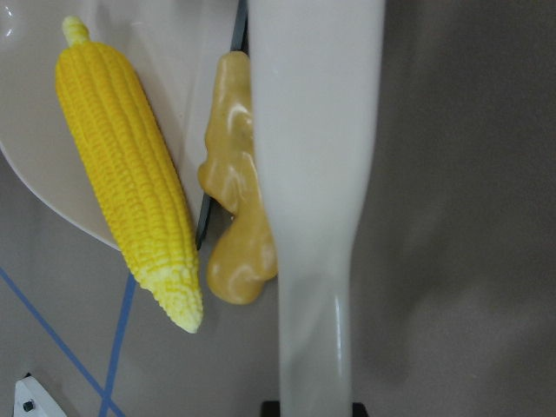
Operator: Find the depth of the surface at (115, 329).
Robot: Roughly 34.1 cm.
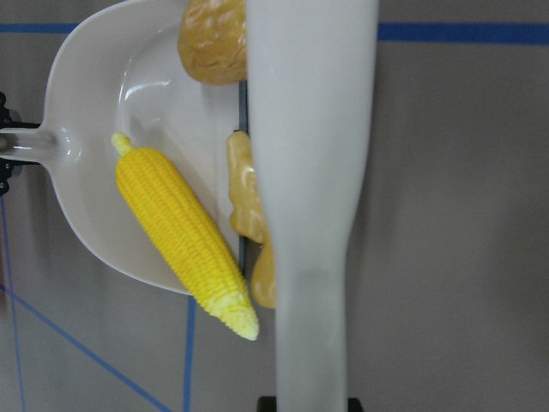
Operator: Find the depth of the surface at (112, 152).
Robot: Roughly 39.0 cm.
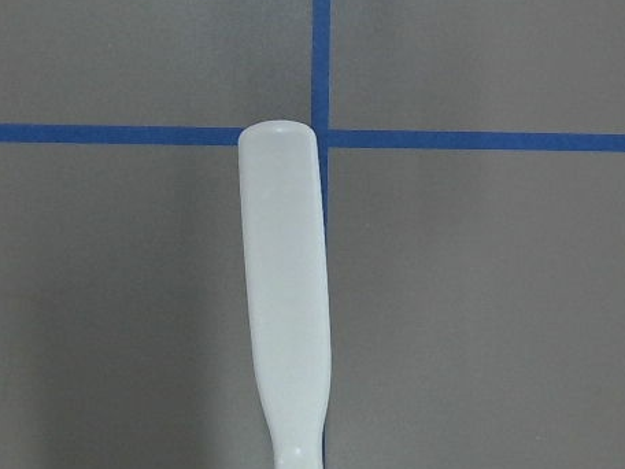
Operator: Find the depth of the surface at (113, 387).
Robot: Roughly 34.8 cm.
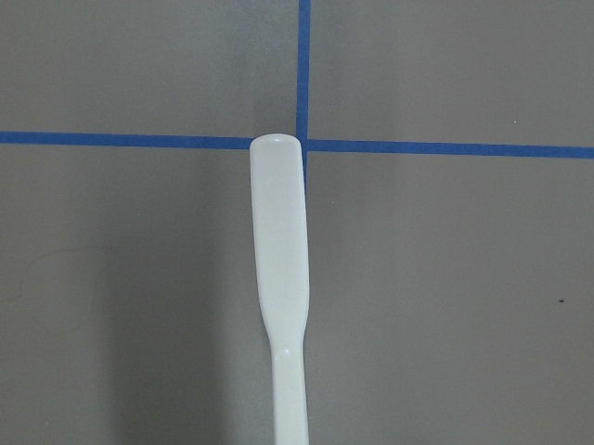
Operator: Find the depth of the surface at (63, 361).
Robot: Roughly 35.2 cm.
